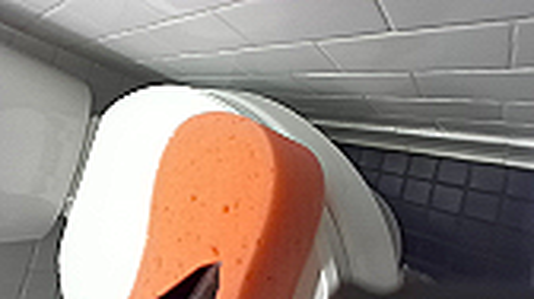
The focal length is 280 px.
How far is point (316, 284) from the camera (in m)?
0.187
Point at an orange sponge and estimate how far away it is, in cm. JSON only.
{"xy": [236, 195], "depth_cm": 15.9}
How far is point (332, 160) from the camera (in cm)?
25.0
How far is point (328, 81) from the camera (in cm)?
38.3
